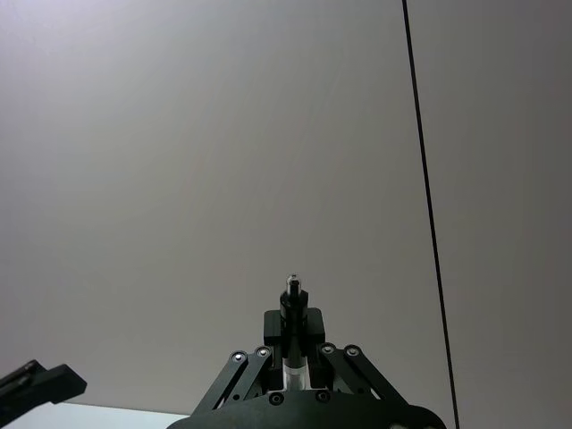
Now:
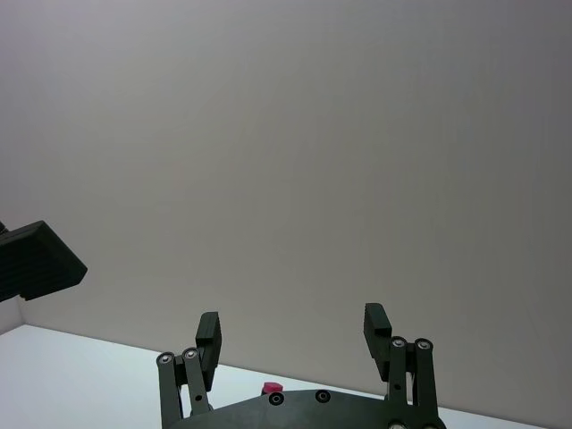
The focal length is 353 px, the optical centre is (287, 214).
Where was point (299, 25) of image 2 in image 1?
[231, 132]
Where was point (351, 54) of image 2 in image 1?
[273, 151]
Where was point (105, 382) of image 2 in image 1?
out of view
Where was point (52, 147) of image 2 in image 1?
[28, 234]
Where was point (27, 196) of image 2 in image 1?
[4, 278]
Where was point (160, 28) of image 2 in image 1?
[120, 136]
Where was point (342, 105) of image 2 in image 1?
[272, 189]
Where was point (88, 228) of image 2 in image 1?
[65, 301]
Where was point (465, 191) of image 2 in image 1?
[370, 249]
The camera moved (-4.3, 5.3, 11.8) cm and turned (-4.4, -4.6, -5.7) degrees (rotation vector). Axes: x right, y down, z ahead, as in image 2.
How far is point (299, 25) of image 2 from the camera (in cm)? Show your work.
In image 1: (231, 132)
Lens distortion: small
With the camera's turn undone = (231, 132) rotated by (4.4, 4.6, 5.7) degrees = (269, 100)
Shift in y = 100 - 25 = 75 px
Pixels from centre = 100 - 214 = -114 px
Depth = (focal length * move down - pixels from centre * move ahead) / shift = (353 * 5.3 - (-114) * 11.8) / 75 = (1870.9 - (-1345.2)) / 75 = 3216.1 / 75 = 42.9 cm
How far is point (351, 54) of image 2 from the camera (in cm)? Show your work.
In image 1: (273, 151)
Lens distortion: small
With the camera's turn undone = (273, 151) rotated by (4.4, 4.6, 5.7) degrees = (309, 123)
Shift in y = 123 - 54 = 69 px
Pixels from centre = 123 - 214 = -91 px
Depth = (focal length * move down - pixels from centre * move ahead) / shift = (353 * 5.3 - (-91) * 11.8) / 69 = (1870.9 - (-1073.8)) / 69 = 2944.7 / 69 = 42.7 cm
